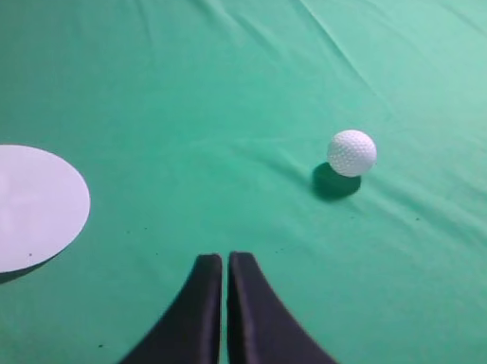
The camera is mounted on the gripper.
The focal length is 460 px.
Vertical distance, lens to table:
27 centimeters
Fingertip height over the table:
17 centimeters
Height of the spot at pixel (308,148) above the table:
0 centimeters
